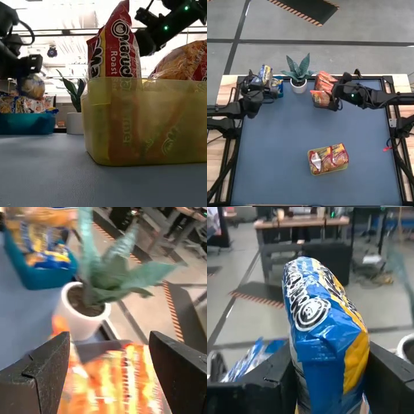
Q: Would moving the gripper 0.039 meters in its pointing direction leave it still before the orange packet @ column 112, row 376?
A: Yes.
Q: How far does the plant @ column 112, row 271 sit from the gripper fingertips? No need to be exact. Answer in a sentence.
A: The straight-line distance between the gripper tips and the plant @ column 112, row 271 is 0.16 meters.
